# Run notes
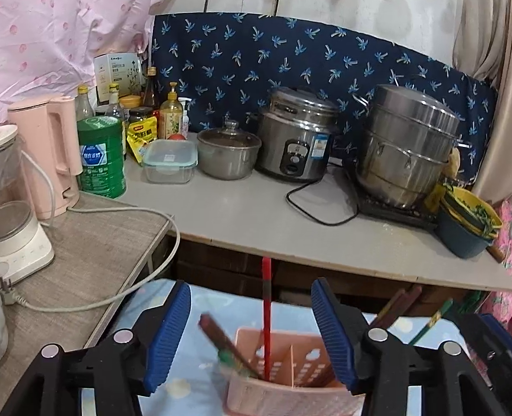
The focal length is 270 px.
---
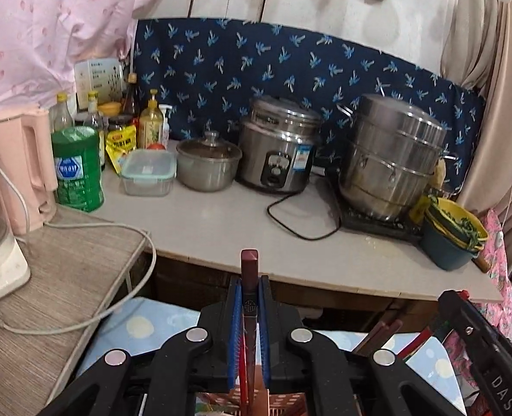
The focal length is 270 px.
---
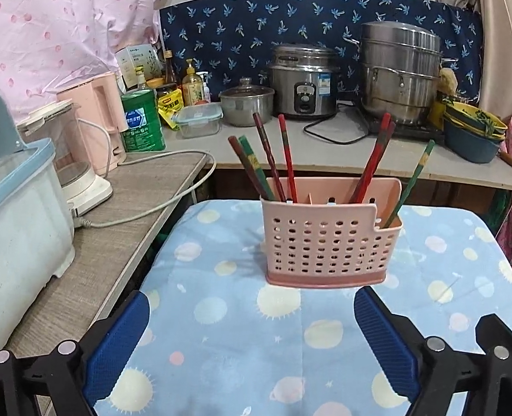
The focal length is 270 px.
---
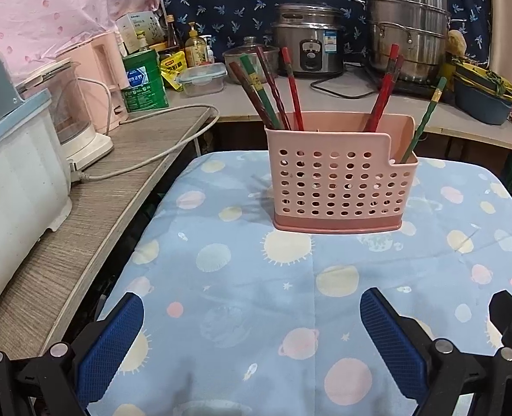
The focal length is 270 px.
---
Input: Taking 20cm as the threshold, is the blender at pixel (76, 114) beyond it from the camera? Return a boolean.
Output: true
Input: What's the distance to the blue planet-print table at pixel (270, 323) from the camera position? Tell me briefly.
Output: Roughly 26.6cm from the viewpoint.
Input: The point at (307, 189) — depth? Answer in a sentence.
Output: I'd say 32.0cm.
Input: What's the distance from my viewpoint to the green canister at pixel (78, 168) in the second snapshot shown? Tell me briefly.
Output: Roughly 47.9cm.
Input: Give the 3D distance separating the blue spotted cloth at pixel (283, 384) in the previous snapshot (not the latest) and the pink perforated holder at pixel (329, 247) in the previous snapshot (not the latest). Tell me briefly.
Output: Approximately 18.1cm.
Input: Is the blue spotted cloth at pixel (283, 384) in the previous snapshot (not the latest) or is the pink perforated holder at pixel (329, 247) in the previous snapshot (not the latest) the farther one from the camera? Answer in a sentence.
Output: That would be the pink perforated holder.
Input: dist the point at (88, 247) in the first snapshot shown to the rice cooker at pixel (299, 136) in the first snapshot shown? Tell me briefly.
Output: Roughly 59.4cm.
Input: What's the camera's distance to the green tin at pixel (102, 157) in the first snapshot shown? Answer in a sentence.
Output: The depth is 51.9cm.
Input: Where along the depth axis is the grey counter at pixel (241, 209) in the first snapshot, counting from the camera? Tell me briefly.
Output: 64.9cm.
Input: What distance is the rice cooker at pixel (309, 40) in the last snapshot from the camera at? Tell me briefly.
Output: Maybe 71.2cm.
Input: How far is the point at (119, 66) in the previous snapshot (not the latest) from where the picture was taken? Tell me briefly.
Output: 84.8cm.
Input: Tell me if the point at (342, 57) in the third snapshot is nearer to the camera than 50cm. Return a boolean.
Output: false
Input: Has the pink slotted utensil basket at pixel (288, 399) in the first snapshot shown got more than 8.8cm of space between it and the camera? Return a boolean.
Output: true
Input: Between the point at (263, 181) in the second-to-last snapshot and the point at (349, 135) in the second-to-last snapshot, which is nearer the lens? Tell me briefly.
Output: The point at (263, 181) in the second-to-last snapshot.
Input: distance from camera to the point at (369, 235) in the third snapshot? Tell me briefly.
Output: Maybe 31.7cm.
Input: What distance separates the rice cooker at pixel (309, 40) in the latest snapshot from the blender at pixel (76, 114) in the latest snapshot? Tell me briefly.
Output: About 69.7cm, straight-line.
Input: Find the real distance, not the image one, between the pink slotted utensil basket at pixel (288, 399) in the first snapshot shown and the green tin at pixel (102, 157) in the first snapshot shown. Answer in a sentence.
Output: I get 57.3cm.
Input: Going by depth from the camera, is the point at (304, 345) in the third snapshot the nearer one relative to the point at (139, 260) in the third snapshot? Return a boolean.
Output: true
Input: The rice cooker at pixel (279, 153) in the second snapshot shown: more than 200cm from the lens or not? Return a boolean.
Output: false
